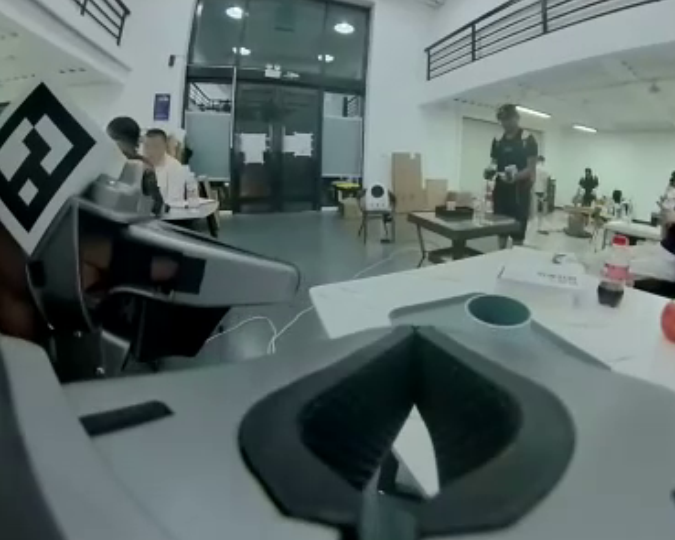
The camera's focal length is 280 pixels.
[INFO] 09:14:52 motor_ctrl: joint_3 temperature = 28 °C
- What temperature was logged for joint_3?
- 28 °C
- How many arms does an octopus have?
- Eight
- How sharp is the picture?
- Rather soft and slightly blurry
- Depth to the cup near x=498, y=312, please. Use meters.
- 0.32 m
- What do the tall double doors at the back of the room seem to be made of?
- They seem to be made of glass set in dark frames.
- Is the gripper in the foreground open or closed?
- It looks closed or nearly closed, with its dark jaws meeting at the far end.
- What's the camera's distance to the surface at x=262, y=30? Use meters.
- 4.20 m
